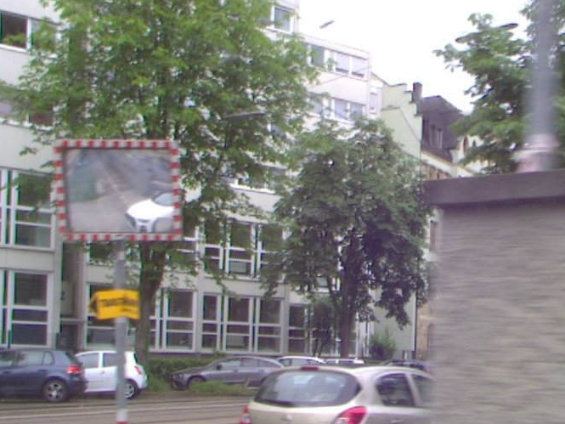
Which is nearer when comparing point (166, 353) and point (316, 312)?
point (166, 353)

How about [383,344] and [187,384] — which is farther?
[383,344]

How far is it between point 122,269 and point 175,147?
33.8m

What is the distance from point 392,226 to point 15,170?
15172mm

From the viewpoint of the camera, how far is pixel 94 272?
3897 centimetres

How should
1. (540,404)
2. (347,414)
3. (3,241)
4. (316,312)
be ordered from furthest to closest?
(316,312), (3,241), (347,414), (540,404)

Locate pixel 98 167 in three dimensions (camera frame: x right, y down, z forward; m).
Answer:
(-6.77, -1.48, 33.11)

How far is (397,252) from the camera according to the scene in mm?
37822

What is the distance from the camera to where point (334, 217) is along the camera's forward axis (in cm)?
3618

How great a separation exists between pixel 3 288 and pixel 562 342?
33.5 m

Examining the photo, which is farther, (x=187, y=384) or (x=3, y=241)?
(x=3, y=241)

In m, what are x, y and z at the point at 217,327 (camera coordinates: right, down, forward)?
(-3.82, 6.63, 49.99)

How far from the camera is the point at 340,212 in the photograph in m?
36.3

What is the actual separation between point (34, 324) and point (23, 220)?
6.16 meters

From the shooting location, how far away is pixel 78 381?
23446 millimetres

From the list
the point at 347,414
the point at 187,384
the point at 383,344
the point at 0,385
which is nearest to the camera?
the point at 347,414

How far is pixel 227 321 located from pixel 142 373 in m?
17.3

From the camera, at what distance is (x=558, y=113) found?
8.32 feet

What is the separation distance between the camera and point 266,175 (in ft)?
103

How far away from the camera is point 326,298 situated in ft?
153

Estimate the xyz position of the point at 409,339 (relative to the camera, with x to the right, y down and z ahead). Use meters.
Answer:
(8.74, 8.33, 56.30)

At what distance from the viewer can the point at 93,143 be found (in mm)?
6555

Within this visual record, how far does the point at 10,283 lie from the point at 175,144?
28.9 metres
